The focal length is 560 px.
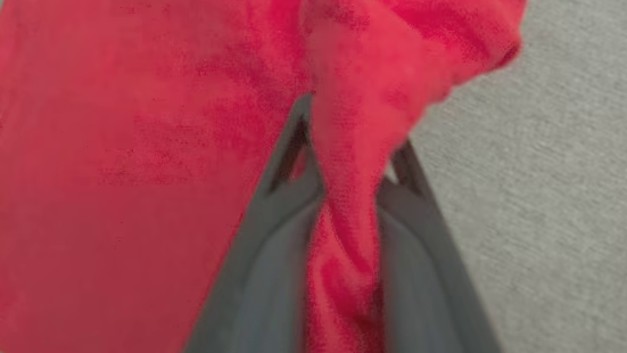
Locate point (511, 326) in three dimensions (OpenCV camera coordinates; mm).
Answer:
(66, 49, 192)

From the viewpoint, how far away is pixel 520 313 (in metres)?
0.193

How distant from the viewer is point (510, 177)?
7.95 inches

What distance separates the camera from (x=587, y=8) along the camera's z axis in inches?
8.87

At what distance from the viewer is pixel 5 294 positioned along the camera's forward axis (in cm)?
16.9

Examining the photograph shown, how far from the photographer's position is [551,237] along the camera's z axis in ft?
0.654

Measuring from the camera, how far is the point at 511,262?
19.6cm

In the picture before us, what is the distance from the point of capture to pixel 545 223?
20.0 cm

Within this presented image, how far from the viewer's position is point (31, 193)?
0.160m

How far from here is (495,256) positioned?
19.5cm
